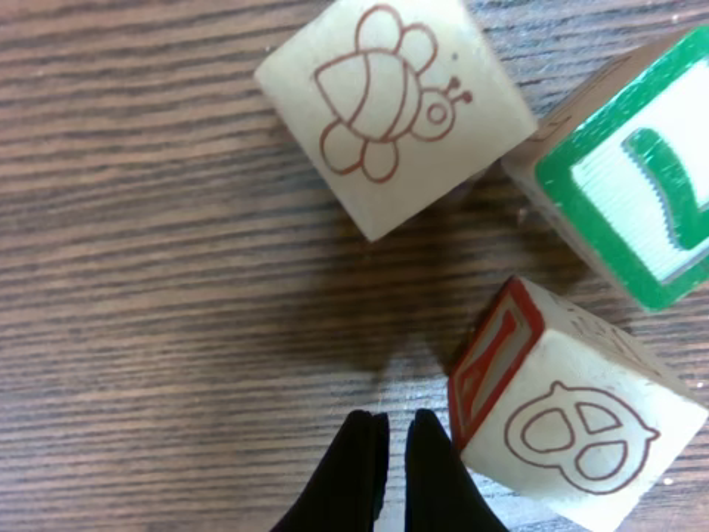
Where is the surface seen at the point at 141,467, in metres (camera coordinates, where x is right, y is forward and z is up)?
(-0.055, 0.127, -0.052)

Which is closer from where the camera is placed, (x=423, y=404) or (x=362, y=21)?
(x=362, y=21)

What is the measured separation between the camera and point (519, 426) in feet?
0.25

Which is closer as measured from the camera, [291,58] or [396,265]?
[291,58]

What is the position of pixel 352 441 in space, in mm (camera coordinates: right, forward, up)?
(0, 78, -29)

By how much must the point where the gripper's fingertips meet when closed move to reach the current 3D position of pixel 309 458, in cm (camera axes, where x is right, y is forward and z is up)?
(-1.5, 2.4, -1.4)

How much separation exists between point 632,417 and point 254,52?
0.311ft

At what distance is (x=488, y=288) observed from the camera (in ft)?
0.33

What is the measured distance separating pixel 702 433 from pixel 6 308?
16.6 cm

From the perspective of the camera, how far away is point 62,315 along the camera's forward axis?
118 millimetres

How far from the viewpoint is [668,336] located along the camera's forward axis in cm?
9.9

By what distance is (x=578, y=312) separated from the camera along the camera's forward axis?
0.302 feet

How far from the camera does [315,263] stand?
0.11m

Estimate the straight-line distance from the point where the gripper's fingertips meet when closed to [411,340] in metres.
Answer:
0.02

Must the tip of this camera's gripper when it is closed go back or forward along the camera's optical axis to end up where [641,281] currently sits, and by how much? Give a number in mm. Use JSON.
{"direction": "back", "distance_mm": 28}

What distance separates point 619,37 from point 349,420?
0.09 metres

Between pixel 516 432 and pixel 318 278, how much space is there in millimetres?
51

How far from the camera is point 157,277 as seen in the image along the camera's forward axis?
112 millimetres

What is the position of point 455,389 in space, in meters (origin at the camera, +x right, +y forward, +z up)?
(0.021, 0.098, -0.026)

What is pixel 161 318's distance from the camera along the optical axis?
11.4cm

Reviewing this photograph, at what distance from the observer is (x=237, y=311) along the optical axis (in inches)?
4.38

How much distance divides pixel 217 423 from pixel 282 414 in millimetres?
17

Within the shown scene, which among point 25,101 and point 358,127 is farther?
point 25,101

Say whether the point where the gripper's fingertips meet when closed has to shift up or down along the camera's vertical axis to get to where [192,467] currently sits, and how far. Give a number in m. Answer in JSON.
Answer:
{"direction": "down", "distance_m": 0.018}

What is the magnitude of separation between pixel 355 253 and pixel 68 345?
0.246ft
